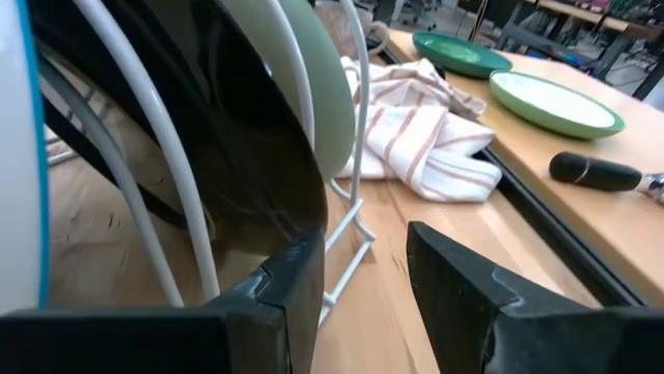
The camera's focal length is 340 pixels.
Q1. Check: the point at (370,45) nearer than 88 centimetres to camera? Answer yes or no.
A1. Yes.

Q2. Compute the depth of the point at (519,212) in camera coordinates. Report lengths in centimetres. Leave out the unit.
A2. 35.8

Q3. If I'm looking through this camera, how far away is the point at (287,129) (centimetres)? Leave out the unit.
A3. 12.8

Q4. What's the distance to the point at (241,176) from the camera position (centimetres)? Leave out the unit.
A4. 14.0

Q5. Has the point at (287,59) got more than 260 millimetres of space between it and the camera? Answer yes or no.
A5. No.

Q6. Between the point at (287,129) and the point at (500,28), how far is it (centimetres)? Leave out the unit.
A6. 423.0

